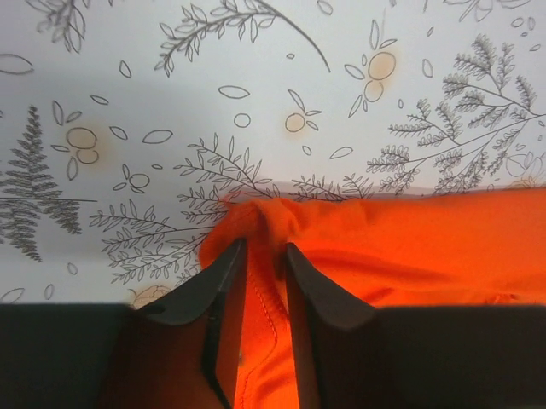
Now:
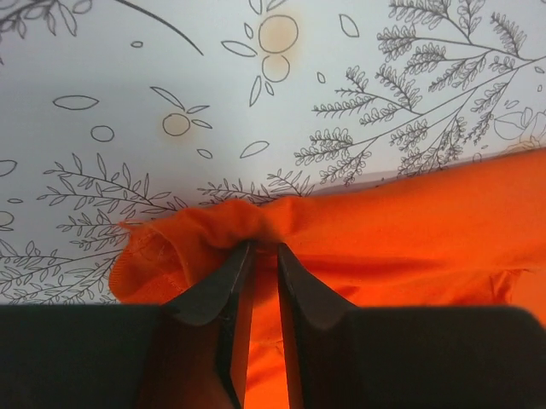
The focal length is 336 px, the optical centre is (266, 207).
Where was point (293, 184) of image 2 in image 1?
[359, 188]
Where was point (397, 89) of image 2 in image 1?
[448, 122]
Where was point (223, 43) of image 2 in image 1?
[345, 65]
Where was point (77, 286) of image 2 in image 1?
[169, 257]
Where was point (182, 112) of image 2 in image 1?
[302, 113]
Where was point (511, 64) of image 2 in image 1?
[524, 115]
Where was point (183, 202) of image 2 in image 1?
[278, 190]
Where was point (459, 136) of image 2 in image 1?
[481, 167]
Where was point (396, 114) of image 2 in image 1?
[442, 141]
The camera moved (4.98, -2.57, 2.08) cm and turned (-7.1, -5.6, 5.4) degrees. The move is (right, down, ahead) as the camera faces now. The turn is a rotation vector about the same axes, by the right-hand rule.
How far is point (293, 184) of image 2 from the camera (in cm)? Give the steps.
Same point in image 1: (359, 188)
Lens distortion: small
With the camera's turn undone = (359, 188) rotated by (7.1, 5.6, -5.4) degrees = (393, 134)
Parallax in x = 393 − 293 = 100 px
Pixels from centre = 393 − 266 = 127 px
Depth = (focal length × move right − pixels from centre × move ahead) ÷ parallax = (336 × 4.98 − 127 × 2.08) ÷ 100 = (1673.28 − 264.16) ÷ 100 = 1409.12 ÷ 100 = 14.1 cm
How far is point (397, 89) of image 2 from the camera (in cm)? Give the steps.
Same point in image 1: (448, 122)
Lens distortion: small
With the camera's turn undone = (448, 122) rotated by (7.1, 5.6, -5.4) degrees = (491, 49)
Parallax in x = 491 − 397 = 94 px
Pixels from centre = 491 − 266 = 225 px
Depth = (focal length × move right − pixels from centre × move ahead) ÷ parallax = (336 × 4.98 − 225 × 2.08) ÷ 94 = (1673.28 − 468) ÷ 94 = 1205.28 ÷ 94 = 12.8 cm
